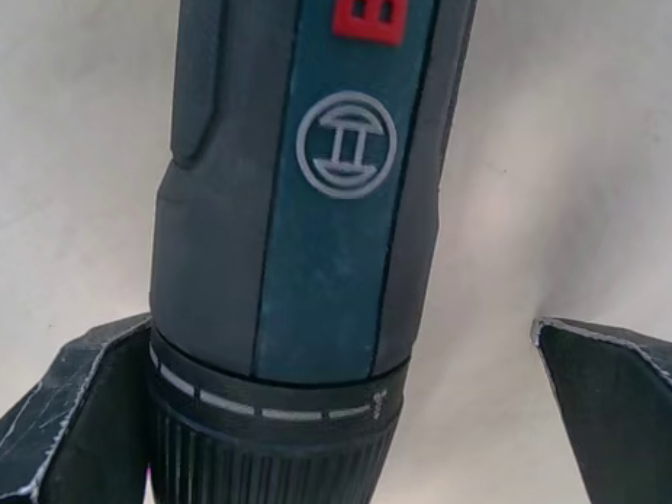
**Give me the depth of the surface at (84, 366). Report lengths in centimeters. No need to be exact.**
Measured from the camera, the surface at (84, 366) is 7 centimeters away.

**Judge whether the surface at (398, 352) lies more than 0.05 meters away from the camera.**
Yes

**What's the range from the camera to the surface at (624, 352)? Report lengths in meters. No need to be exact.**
The distance from the camera to the surface at (624, 352) is 0.08 meters.

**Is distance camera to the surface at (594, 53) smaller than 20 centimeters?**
Yes

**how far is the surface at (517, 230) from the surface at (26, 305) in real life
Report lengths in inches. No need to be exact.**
Measured in 3D, the distance from the surface at (26, 305) to the surface at (517, 230) is 4 inches.

